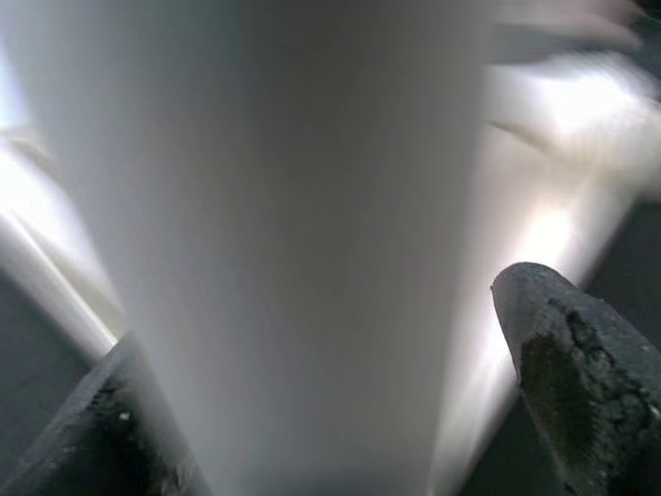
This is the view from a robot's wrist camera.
### How far do you reckon the point at (543, 395) is from the point at (82, 397)? Give it in centimetres.
approx. 8.0 cm

### What depth does the camera see the point at (543, 395) at? Give it in centimetres.
approx. 7.1 cm

### If I'm looking through this camera, how far away is the point at (136, 92)? Give it in centimetres.
approx. 6.8 cm

### What's the distance between the point at (171, 122) and the point at (381, 216)? Give it in centimetres.
approx. 3.4 cm

### Looking at this photo, what's the depth of the point at (378, 197)? Give it in centimetres.
approx. 5.7 cm

### I'd like the distance from the camera to the point at (82, 397). Give it in centimetres.
approx. 7.3 cm

